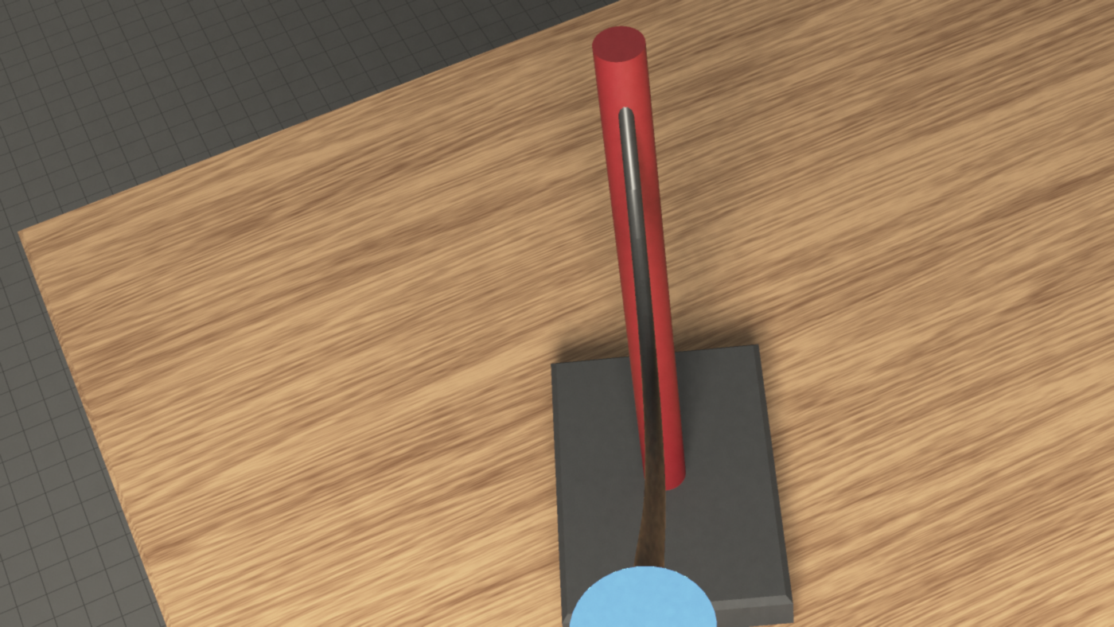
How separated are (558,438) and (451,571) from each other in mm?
55

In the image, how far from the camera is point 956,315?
0.68 meters

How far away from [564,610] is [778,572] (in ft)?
0.22

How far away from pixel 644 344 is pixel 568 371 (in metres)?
0.17

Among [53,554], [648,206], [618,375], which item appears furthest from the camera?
[53,554]

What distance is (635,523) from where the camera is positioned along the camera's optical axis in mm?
620

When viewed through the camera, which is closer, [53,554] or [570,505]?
[570,505]

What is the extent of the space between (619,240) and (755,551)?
0.402ft

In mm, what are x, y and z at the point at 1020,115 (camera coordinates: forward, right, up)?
(739, 173, 74)

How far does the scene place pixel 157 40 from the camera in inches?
76.94

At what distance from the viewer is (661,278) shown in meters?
0.55

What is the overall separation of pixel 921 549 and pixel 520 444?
0.14 metres

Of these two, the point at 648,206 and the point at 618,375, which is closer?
the point at 648,206

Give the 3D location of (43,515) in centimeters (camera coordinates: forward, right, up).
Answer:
(158.6, -41.2, -16.2)

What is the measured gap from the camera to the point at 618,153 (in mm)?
514

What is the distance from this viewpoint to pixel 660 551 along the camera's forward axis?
0.894ft

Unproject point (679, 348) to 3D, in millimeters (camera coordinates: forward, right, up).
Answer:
(684, 42, -12)

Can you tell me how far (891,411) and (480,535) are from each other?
0.14 m

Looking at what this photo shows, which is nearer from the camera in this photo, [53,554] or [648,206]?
[648,206]

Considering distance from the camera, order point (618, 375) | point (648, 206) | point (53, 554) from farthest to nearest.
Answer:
point (53, 554) > point (618, 375) > point (648, 206)

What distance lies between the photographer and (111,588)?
5.030ft

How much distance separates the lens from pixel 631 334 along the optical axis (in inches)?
22.53

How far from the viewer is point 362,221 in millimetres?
739
